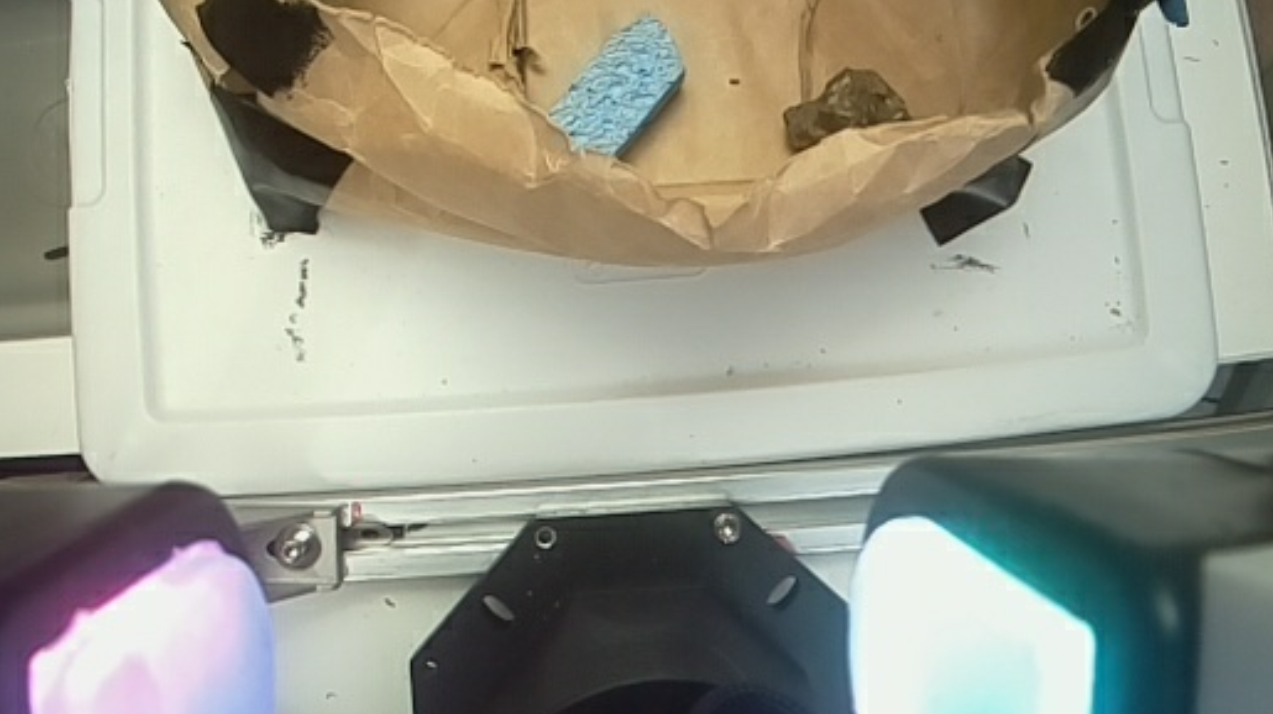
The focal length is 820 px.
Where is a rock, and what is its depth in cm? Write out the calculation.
Position in the image: (844, 107)
Edge pixels: (784, 121), (891, 89)
Size in the image = √((891 - 784)² + (121 - 89)²) = 112 px
Physical size ≈ 3.7 cm
Depth = focal length · physical size / size in the image = 820 · 3.7 / 112 = 27.1 cm
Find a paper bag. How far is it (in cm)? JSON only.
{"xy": [396, 149], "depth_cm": 18.0}
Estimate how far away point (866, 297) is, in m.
0.29
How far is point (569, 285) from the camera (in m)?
0.29
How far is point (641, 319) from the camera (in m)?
0.29
